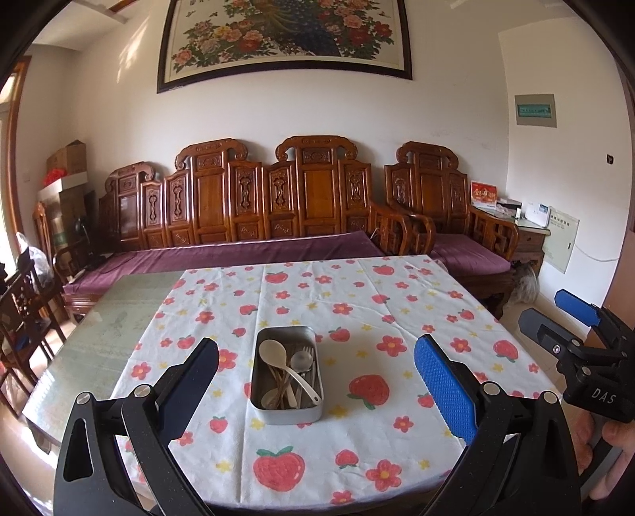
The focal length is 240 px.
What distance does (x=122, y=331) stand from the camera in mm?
537

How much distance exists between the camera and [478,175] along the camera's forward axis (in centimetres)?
158.1

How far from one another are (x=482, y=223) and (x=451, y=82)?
1144 millimetres

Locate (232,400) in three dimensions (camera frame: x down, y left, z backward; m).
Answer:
(0.246, 0.160, -0.395)

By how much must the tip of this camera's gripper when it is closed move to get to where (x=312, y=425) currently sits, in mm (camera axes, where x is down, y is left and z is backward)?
(230, 8, -226)

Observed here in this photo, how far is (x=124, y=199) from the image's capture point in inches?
53.19

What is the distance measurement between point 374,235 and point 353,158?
1.695 ft

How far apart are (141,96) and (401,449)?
226.7 centimetres

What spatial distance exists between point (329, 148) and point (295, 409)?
1.469 metres

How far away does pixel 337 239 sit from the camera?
144.9cm

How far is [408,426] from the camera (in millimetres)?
339

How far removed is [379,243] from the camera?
1.385m

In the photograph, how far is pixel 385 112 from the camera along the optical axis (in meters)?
1.370

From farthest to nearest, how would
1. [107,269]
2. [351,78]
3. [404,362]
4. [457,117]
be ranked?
[457,117]
[351,78]
[107,269]
[404,362]

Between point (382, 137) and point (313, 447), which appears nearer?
point (313, 447)

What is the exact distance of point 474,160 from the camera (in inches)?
60.27

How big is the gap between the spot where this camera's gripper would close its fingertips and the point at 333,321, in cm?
49.9

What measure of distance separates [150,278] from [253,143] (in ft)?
3.476

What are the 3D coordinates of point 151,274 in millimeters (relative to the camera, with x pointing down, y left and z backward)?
(18, 704, -862)

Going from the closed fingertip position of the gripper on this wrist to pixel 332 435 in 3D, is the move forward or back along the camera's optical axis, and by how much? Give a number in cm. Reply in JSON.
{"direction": "forward", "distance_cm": 20.7}

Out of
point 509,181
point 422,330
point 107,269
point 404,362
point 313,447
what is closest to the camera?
point 313,447

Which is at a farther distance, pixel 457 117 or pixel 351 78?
pixel 457 117

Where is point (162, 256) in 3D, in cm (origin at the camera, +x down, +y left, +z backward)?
(-8.5, 96.5, -130.4)

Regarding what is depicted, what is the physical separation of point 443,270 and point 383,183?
3.031 feet

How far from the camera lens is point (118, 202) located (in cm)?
134.4

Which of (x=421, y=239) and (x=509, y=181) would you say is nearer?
(x=421, y=239)

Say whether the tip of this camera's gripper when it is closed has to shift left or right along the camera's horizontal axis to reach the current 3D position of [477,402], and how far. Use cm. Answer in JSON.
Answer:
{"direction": "right", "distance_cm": 5.5}
